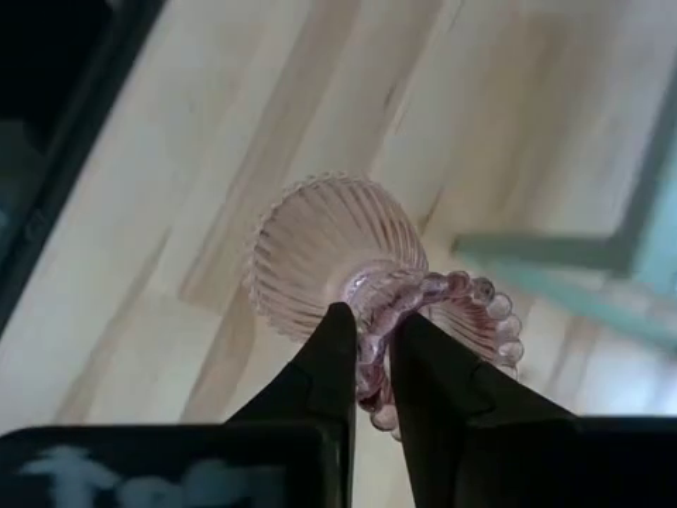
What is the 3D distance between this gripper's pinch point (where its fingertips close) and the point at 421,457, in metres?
0.04

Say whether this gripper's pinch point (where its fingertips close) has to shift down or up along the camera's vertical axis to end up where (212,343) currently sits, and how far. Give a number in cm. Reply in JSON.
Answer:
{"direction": "down", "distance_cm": 3.0}

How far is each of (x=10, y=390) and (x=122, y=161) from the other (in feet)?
0.42

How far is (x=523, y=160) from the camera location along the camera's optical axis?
0.29 m

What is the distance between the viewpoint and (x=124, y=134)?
23.7 centimetres

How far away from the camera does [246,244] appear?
0.828 feet

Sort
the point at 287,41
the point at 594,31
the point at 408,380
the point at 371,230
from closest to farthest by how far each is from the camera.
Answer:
the point at 408,380 < the point at 371,230 < the point at 287,41 < the point at 594,31

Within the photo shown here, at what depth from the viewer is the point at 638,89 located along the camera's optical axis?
1.034 feet

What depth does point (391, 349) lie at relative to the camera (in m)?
0.09

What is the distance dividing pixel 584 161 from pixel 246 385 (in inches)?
10.20

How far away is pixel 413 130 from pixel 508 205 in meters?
0.08

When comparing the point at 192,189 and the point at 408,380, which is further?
the point at 192,189

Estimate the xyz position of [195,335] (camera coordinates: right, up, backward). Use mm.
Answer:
(-77, -44, -246)

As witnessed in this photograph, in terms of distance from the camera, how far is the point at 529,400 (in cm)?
6.3

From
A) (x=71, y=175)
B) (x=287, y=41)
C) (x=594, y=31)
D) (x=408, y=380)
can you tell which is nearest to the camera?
(x=408, y=380)

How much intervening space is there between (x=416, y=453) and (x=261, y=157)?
0.667 feet

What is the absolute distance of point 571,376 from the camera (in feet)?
1.00

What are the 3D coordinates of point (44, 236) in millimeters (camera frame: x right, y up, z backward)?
(-148, 9, -228)

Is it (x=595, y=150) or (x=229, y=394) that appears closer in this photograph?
(x=229, y=394)

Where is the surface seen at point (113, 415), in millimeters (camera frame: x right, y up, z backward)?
(-117, -84, -236)

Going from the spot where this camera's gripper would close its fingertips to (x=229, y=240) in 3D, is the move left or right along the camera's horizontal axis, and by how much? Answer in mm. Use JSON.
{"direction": "left", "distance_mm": 69}

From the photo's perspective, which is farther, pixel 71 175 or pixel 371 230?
pixel 71 175

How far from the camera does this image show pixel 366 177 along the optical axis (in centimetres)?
26.8

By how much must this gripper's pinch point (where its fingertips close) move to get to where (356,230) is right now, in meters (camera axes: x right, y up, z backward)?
(-0.004, 0.026, -0.045)

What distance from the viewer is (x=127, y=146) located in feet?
0.78

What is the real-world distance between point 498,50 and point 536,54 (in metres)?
0.03

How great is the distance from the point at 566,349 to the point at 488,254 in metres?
0.10
